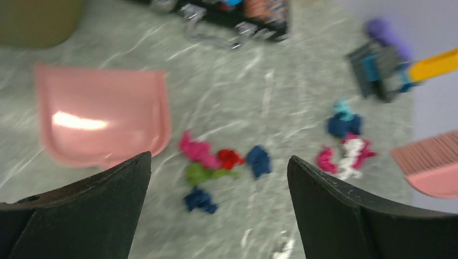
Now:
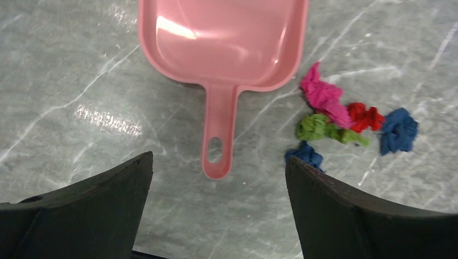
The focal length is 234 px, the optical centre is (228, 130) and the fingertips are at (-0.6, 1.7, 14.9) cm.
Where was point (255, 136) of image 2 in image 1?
[156, 193]
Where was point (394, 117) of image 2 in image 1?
[253, 152]
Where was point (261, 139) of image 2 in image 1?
[161, 194]
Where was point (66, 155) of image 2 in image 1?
out of view
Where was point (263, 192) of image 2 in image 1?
[175, 237]
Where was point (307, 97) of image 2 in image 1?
[187, 154]
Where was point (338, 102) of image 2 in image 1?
[207, 152]
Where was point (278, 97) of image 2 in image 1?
[167, 159]
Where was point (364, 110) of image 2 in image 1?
[227, 153]
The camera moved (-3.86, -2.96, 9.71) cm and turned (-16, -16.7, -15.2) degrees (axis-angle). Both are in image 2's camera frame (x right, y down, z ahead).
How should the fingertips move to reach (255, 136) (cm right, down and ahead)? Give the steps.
Same point in image 1: (156, 193)
Lens distortion: small
With the camera's turn undone = (156, 193) rotated by (16, 16.7, 15.2) degrees = (222, 114)
Disparity in x = 222 - 255 = -33 px
Pixels from centre = 222 - 228 = -6 px
Depth = (focal length * move right - pixels from centre * move ahead) / disparity = (234 * (-3.86) - (-6) * 9.71) / (-33) = (-903.24 - (-58.26)) / (-33) = -844.98 / (-33) = 25.6 cm
Right of the camera = (x - centre x) * depth / focal length = (255 - 228) * 25.6 / 234 = 3.0 cm
Down from the camera = (y - centre y) * depth / focal length = (136 - 130) * 25.6 / 234 = 0.7 cm
From the fingertips = (right, down, depth) - fingertips = (3.0, 0.7, 25.6) - (-0.6, 1.7, 14.9) = (3.6, -1.0, 10.7) cm
Would the fingertips close on that exact spot? no
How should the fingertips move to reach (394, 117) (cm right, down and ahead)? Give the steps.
Same point in image 1: (253, 152)
Lens distortion: small
With the camera's turn undone = (253, 152) rotated by (16, 16.7, 15.2) degrees = (328, 102)
Disparity in x = 328 - 394 = -66 px
Pixels from centre = 328 - 228 = 100 px
Depth = (focal length * move right - pixels from centre * move ahead) / disparity = (234 * (-3.86) - 100 * 9.71) / (-66) = (-903.24 - 971) / (-66) = -1874.24 / (-66) = 28.4 cm
Right of the camera ~ 20.5 cm
Down from the camera ~ -1.6 cm
From the fingertips = (right, down, depth) - fingertips = (20.5, -1.6, 28.4) - (-0.6, 1.7, 14.9) = (21.1, -3.3, 13.5) cm
Would the fingertips close on that exact spot? no
